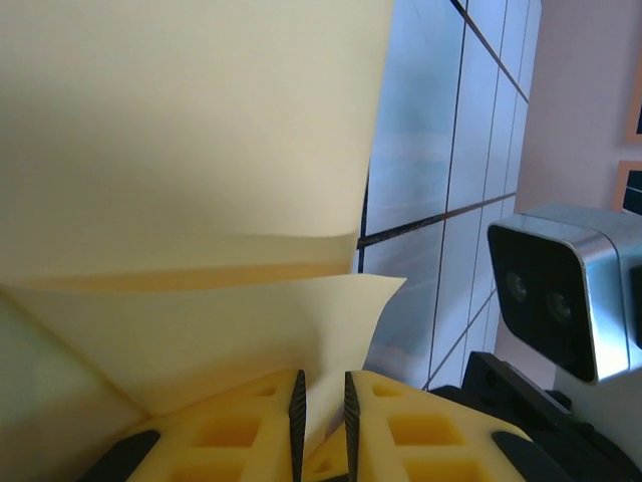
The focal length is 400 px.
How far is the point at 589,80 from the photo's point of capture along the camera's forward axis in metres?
0.458

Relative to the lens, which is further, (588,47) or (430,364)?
(588,47)

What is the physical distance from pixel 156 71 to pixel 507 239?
10.5 centimetres

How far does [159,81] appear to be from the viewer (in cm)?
6.3

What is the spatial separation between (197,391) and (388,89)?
0.109 m

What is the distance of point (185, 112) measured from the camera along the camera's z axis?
0.221 feet

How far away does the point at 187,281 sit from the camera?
71mm

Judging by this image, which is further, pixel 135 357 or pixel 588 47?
pixel 588 47

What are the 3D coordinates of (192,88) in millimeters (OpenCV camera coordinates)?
(-22, -27, 68)

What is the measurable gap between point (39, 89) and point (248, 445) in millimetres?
63

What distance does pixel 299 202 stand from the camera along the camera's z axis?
3.85 inches

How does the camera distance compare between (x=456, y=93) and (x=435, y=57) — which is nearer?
(x=435, y=57)

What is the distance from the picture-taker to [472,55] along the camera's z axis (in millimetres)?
217

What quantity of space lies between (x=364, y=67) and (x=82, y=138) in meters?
0.085

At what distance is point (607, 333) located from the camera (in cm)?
9.7

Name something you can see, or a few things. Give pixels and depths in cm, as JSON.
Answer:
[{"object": "white gridded table", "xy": [426, 151], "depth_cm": 17.4}]

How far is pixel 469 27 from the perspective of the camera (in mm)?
204

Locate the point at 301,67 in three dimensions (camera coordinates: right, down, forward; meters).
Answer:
(-0.004, -0.041, 0.092)
